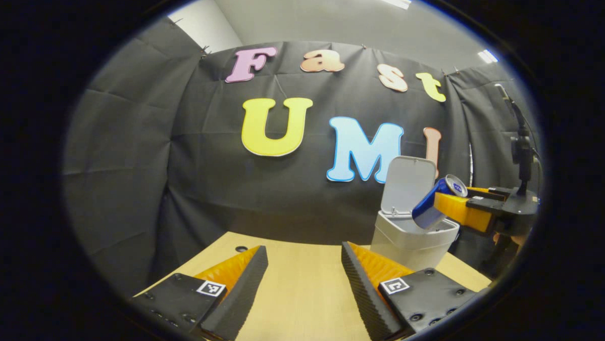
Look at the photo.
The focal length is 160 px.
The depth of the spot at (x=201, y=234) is 76.0 centimetres.
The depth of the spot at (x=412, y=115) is 73.6 centimetres.
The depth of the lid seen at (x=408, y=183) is 46.9 centimetres.
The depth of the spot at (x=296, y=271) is 50.0 centimetres.
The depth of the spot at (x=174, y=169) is 76.3 centimetres.
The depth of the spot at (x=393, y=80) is 74.6 centimetres.
